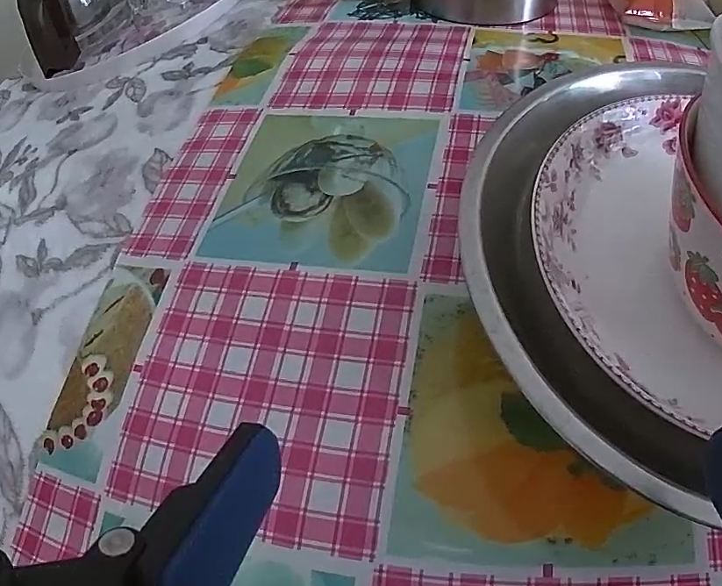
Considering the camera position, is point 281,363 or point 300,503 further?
point 281,363

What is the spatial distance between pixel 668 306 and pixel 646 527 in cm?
8.7

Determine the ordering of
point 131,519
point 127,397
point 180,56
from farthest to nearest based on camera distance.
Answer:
point 180,56, point 127,397, point 131,519

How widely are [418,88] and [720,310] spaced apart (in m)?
0.246

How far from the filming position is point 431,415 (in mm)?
210

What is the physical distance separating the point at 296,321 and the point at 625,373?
0.144 m

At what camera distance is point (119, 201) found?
315 millimetres

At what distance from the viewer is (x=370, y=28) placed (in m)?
0.394

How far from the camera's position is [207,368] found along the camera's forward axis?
239 mm

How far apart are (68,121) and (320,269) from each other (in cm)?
29.6

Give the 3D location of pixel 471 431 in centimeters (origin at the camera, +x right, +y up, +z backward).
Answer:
(4.2, -5.4, -20.3)

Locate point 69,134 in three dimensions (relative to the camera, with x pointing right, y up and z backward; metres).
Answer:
(-0.241, 0.120, -0.376)

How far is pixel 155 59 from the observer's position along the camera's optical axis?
0.422 m

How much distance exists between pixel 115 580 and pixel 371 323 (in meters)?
0.180

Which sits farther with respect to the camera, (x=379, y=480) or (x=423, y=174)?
(x=423, y=174)

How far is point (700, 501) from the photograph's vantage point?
0.117m

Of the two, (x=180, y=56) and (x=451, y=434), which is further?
(x=180, y=56)

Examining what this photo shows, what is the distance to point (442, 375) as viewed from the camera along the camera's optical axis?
21.9cm

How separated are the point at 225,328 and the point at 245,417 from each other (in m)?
0.047

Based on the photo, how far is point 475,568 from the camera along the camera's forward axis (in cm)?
17.2

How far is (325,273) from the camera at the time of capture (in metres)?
0.258

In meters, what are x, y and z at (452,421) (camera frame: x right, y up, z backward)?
(0.035, -0.051, -0.207)

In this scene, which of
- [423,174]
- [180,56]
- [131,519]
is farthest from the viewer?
[180,56]
